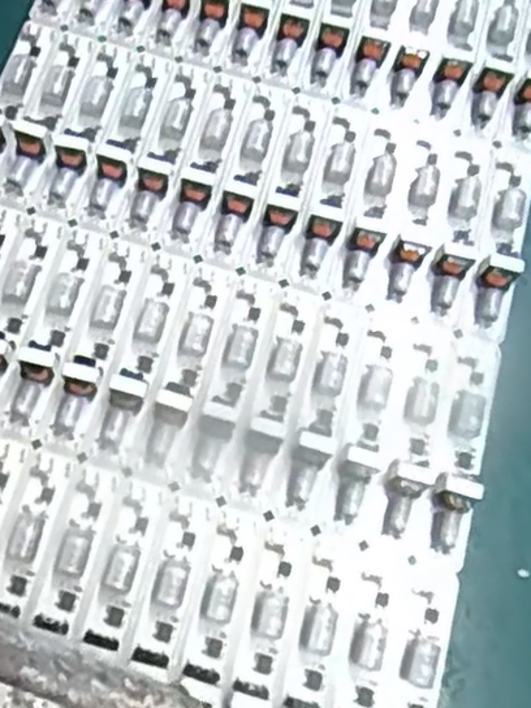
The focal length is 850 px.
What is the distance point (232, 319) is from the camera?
0.923 feet

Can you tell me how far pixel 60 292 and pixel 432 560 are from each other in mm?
142

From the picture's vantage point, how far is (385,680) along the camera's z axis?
255mm

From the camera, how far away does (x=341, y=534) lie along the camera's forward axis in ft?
0.870

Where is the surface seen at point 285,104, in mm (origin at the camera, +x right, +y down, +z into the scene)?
(7, -90, 307)

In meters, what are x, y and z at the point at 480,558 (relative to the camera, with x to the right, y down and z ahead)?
(0.064, 0.062, 0.268)

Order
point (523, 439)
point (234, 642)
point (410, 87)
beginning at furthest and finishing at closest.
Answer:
point (410, 87)
point (523, 439)
point (234, 642)

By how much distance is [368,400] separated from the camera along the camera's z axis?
0.273m

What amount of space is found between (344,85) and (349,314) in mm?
88

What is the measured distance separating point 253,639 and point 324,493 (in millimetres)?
48

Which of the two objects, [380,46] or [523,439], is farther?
[380,46]

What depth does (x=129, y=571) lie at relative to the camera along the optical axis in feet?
0.814

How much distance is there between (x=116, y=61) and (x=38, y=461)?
0.148m

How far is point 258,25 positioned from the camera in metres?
0.311

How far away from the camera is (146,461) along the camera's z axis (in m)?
0.266

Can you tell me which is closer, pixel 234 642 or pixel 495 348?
pixel 234 642

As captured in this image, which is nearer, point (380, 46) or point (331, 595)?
point (331, 595)

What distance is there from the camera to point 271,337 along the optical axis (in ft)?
0.914

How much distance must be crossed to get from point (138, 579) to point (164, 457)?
0.037 m

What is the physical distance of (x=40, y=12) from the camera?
0.307 m

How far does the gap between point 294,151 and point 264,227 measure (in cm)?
3.0

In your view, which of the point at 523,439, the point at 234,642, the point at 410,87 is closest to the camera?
the point at 234,642

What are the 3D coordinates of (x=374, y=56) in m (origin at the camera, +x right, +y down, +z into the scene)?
(0.039, -0.109, 0.311)
